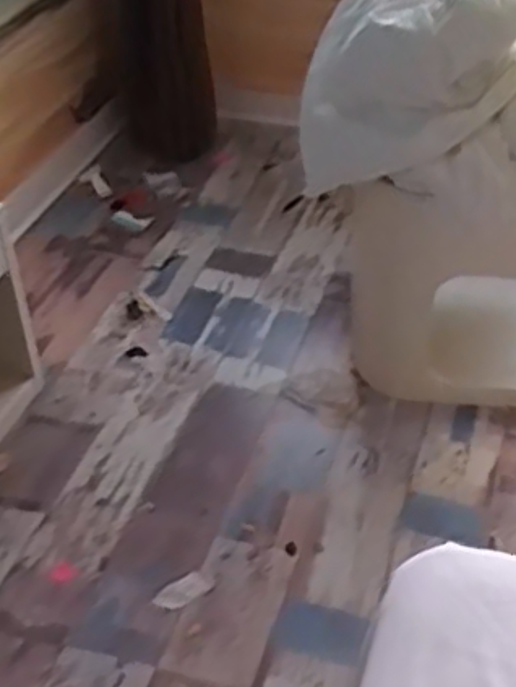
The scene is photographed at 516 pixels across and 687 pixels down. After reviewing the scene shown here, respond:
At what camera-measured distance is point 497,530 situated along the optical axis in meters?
1.735

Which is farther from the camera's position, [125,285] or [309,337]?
[125,285]

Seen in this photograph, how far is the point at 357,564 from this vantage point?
1.690 metres

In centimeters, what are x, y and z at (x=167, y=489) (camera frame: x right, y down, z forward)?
(-17.9, 29.4, 185.1)

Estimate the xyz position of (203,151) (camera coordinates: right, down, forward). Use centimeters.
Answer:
(-15.8, -57.1, 271.8)

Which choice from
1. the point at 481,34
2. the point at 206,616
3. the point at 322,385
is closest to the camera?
the point at 481,34

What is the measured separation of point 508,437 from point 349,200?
33.89 inches

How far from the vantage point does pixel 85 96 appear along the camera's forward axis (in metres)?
2.578

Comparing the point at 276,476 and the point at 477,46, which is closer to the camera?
the point at 477,46

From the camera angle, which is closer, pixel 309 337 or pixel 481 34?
pixel 481 34

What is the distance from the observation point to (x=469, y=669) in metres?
0.961

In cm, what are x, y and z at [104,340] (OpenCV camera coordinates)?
(-35.7, -0.8, 217.3)

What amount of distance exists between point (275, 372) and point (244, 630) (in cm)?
66.1

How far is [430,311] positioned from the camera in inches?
76.13

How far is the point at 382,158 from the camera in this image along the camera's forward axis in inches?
62.66

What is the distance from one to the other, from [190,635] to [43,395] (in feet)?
2.245

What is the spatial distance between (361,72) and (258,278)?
87.3 cm

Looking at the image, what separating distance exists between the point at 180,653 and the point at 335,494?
0.437 m

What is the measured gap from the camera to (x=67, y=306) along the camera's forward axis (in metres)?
2.364

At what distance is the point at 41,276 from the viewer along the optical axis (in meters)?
2.358

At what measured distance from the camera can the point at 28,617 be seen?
166.2 cm

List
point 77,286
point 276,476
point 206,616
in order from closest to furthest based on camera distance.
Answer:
point 206,616
point 276,476
point 77,286

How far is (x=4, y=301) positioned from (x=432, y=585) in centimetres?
104.1
